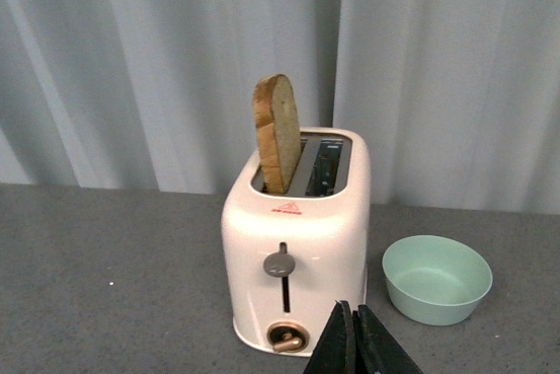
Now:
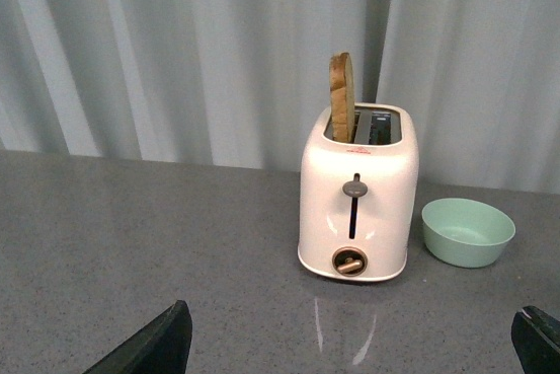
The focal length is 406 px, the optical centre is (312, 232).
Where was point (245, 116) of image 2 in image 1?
[187, 136]
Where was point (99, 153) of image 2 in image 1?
[30, 180]
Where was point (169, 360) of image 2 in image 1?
on the gripper
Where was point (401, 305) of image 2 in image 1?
out of view
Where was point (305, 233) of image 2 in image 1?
[234, 302]
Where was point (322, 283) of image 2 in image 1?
[260, 356]
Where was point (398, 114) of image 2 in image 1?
[351, 141]
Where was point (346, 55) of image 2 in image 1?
[277, 79]
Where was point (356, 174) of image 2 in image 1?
[283, 244]
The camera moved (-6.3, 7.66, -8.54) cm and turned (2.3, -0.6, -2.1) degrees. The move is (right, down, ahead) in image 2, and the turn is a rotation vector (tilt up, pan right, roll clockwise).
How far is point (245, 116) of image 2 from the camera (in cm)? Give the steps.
In image 1: (187, 136)
Lens distortion: small
Without the rotation = (187, 136) rotated by (-2.3, 0.6, 2.1) degrees = (196, 149)
Disparity in x = 196 − 245 = -49 px
Pixels from centre = 196 − 312 = -116 px
Depth = (focal length × move right − pixels from centre × move ahead) ÷ disparity = (406 × (-6.3) − (-116) × (-8.54)) ÷ (-49) = (-2557.8 − 990.64) ÷ (-49) = -3548.44 ÷ (-49) = 72.4 cm
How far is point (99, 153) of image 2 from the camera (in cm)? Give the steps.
In image 1: (30, 180)
Lens distortion: small
Without the rotation = (30, 180) rotated by (-2.3, 0.6, 2.1) degrees = (39, 187)
Disparity in x = 39 − 99 = -60 px
Pixels from centre = 39 − 312 = -273 px
Depth = (focal length × move right − pixels from centre × move ahead) ÷ disparity = (406 × (-6.3) − (-273) × (-8.54)) ÷ (-60) = (-2557.8 − 2331.42) ÷ (-60) = -4889.22 ÷ (-60) = 81.5 cm
